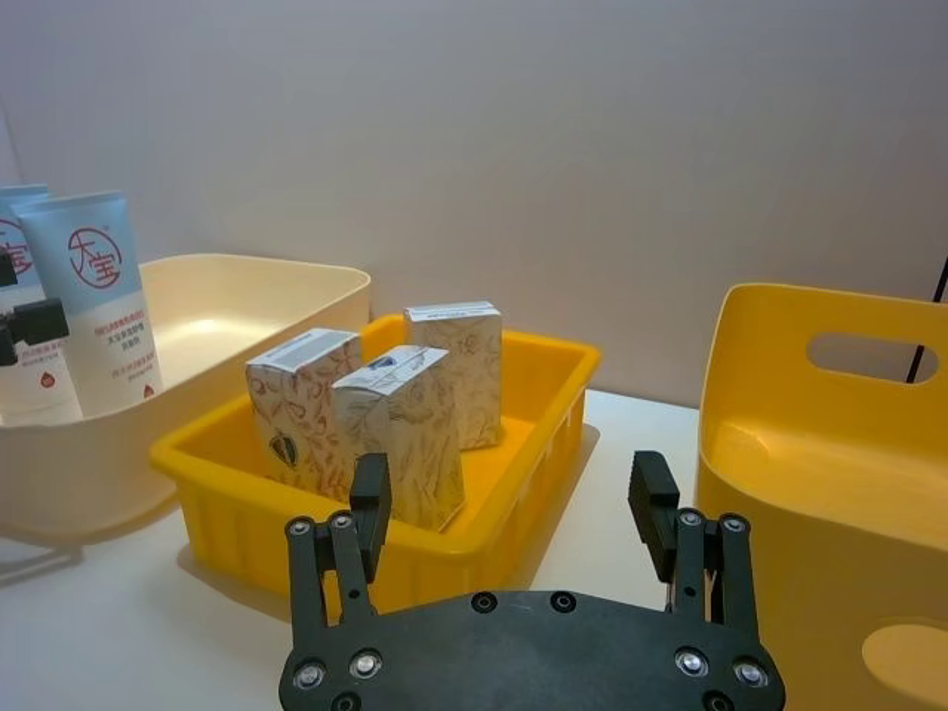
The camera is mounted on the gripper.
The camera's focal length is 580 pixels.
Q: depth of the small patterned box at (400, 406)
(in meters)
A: around 0.281 metres
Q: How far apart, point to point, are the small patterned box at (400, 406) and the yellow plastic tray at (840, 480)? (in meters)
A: around 0.320 metres
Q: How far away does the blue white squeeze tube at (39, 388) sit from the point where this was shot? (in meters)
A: around 0.408 metres
